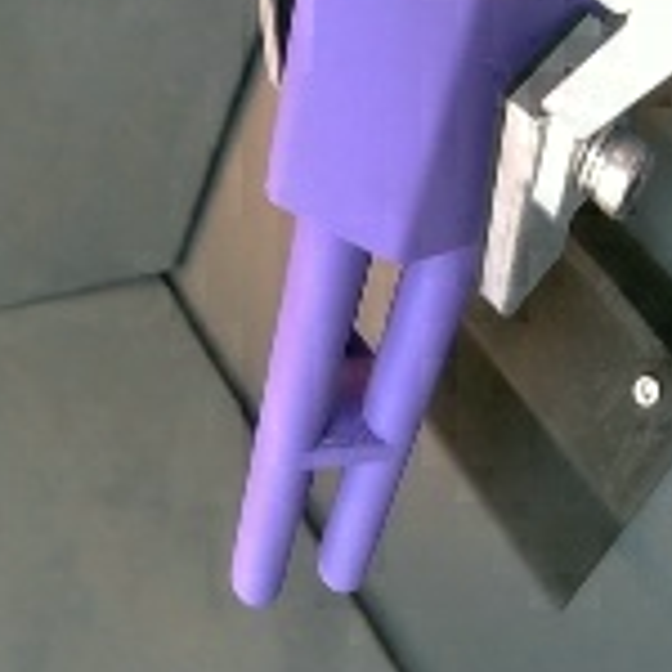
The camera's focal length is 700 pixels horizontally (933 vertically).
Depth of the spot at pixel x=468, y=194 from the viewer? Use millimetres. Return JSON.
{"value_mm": 122}
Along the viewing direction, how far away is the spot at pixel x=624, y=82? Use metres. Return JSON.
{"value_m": 0.096}
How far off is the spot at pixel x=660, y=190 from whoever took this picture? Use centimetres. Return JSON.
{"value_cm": 28.7}
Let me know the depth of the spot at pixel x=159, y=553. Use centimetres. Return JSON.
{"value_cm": 44.5}
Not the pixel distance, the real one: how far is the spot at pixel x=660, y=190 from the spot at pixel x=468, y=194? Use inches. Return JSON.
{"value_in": 8.0}
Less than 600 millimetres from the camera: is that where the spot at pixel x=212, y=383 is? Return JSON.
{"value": true}
